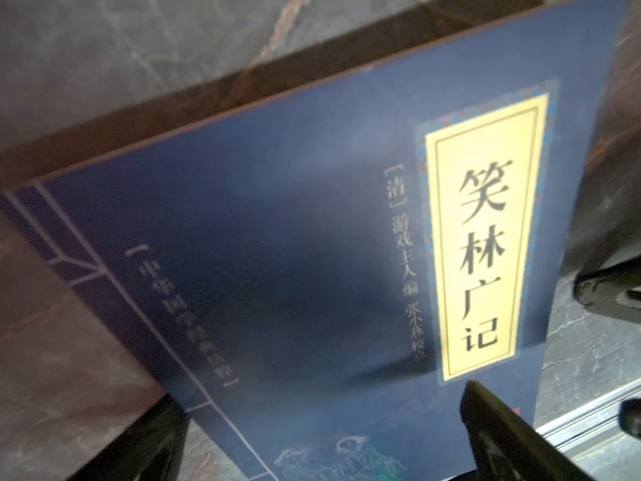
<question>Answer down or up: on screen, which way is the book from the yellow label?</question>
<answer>down</answer>
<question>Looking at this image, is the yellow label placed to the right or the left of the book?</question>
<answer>right</answer>
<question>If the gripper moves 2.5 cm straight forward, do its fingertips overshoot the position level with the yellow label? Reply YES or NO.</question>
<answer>YES</answer>
